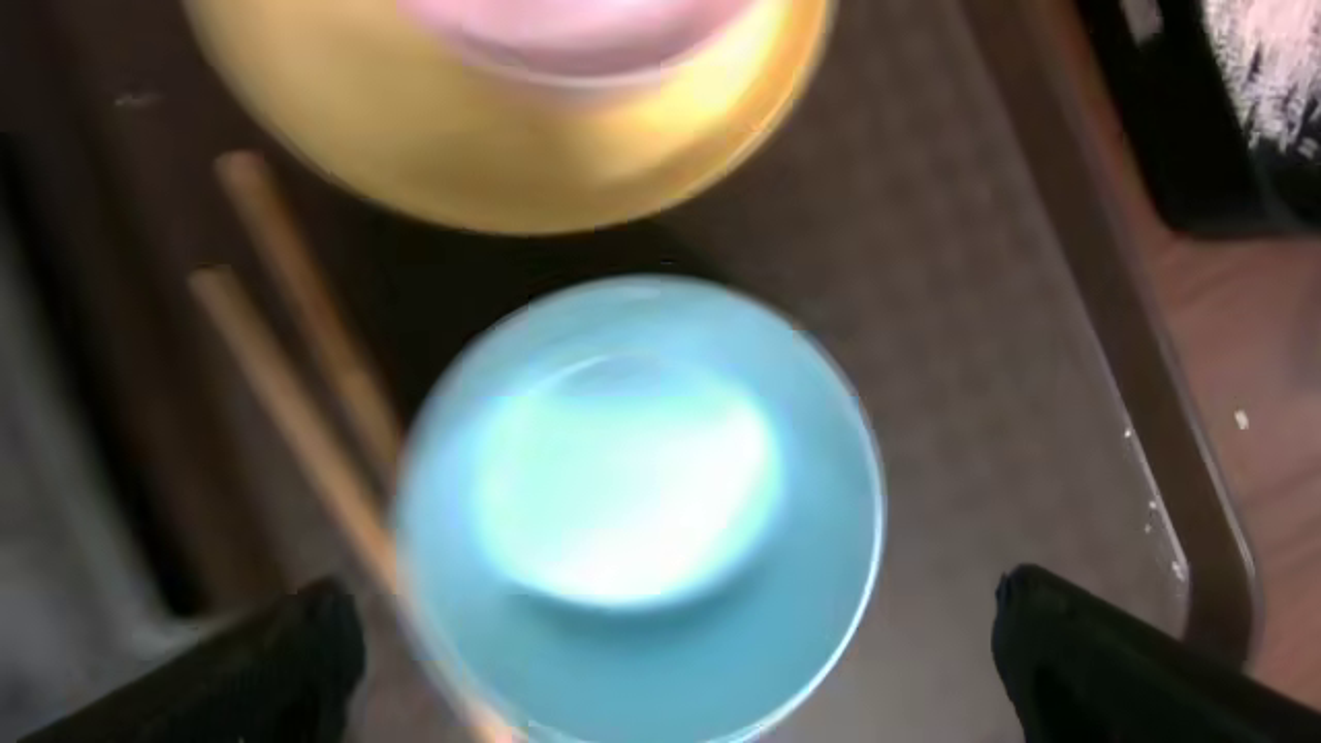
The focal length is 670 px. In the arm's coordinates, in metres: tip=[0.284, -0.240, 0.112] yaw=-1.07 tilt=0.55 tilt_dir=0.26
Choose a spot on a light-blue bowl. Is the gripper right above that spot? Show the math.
Light-blue bowl: pixel (642, 506)
Where the gripper would land: (610, 510)
Offset right in the picture ≈ 0.010 m
Offset up in the picture ≈ 0.001 m
Picture right, in the arm's axes = (cos(yaw), sin(yaw)) = (cos(-1.07), sin(-1.07)) = (0.480, -0.877)
Picture up, in the arm's axes = (-sin(yaw), cos(yaw)) = (0.877, 0.480)
Move = offset right × picture right + offset up × picture up = 0.010 × (0.480, -0.877) + 0.001 × (0.877, 0.480) = (0.006, -0.008) m
Target = tip + move = (0.284, -0.240) + (0.006, -0.008) = (0.290, -0.248) m
Distance to move = √(0.006² + (-0.008)²) = 0.010 m
Lined up (within 0.02 m)? 0.010 < 0.02, so yes
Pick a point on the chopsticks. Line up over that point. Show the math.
Chopsticks: pixel (275, 372)
Where the gripper would land: (610, 510)
Offset right in the picture ≈ -0.100 m
Offset up in the picture ≈ 0.041 m
Picture right, in the arm's axes = (cos(yaw), sin(yaw)) = (cos(-1.07), sin(-1.07)) = (0.480, -0.877)
Picture up, in the arm's axes = (-sin(yaw), cos(yaw)) = (0.877, 0.480)
Move = offset right × picture right + offset up × picture up = -0.100 × (0.480, -0.877) + 0.041 × (0.877, 0.480) = (-0.012, 0.107) m
Target = tip + move = (0.284, -0.240) + (-0.012, 0.107) = (0.272, -0.133) m
Distance to move = √((-0.012)² + 0.107²) = 0.108 m
Already lined up (within 0.02 m)? 0.108 ≥ 0.02, so no
